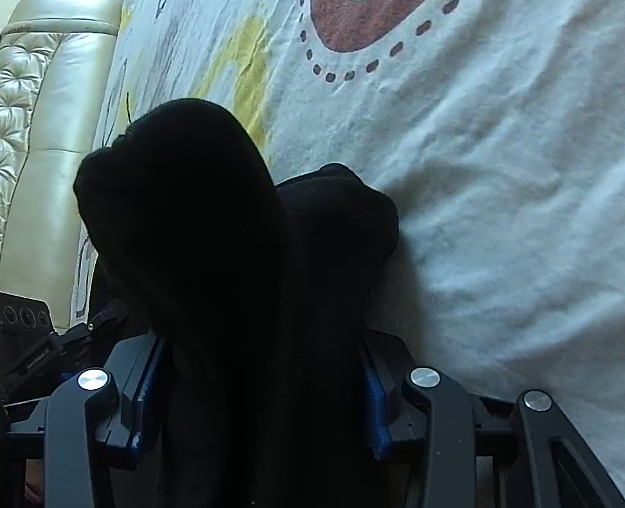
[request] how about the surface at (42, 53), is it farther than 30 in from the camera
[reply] Yes.
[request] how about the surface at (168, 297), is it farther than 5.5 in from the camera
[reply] No.
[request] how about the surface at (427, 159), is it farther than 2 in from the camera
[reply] Yes.
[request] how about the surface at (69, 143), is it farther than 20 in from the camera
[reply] Yes.
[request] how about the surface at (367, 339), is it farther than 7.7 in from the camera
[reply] No.
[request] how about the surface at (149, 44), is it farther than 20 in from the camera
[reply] Yes.
